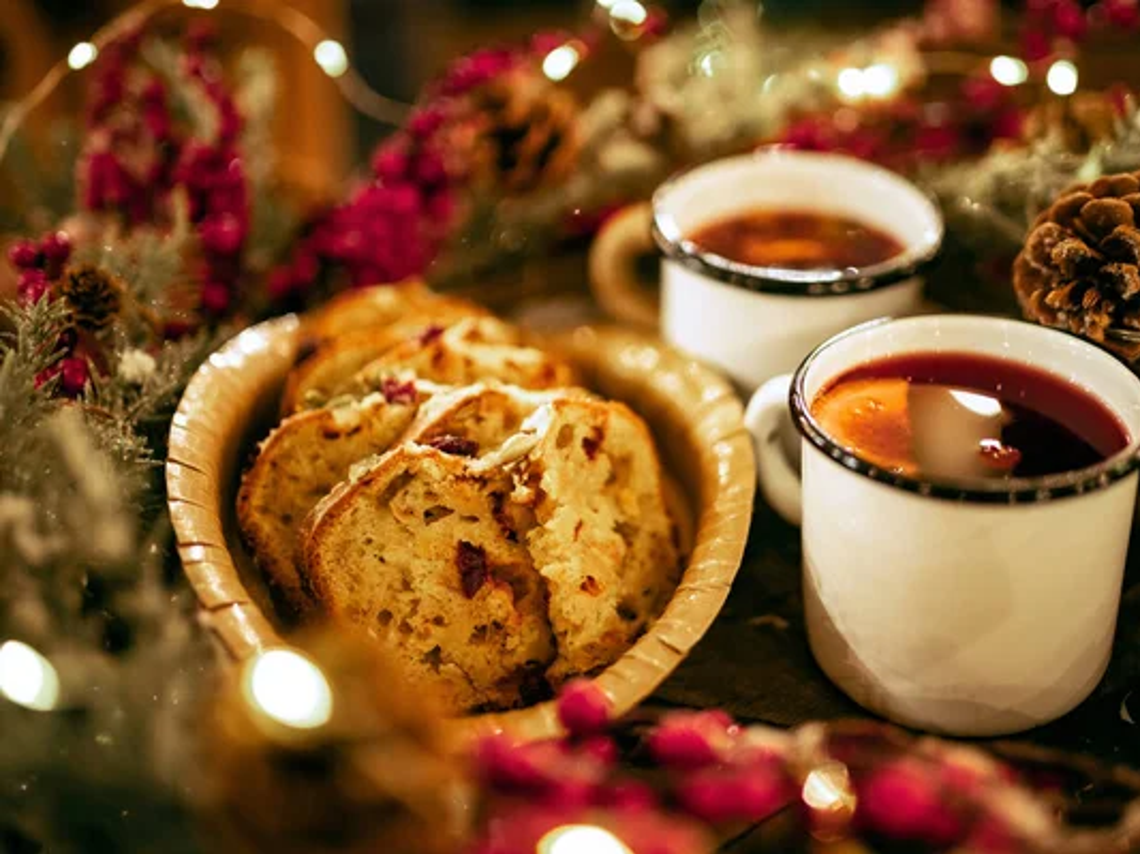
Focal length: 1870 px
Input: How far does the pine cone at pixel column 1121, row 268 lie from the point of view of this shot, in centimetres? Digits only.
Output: 45.0
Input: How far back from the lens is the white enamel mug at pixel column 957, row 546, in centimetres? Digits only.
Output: 41.3
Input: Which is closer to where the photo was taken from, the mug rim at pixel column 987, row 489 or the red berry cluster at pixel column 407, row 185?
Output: mug rim
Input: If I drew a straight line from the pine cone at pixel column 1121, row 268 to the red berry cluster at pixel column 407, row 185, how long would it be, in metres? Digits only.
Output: 0.232
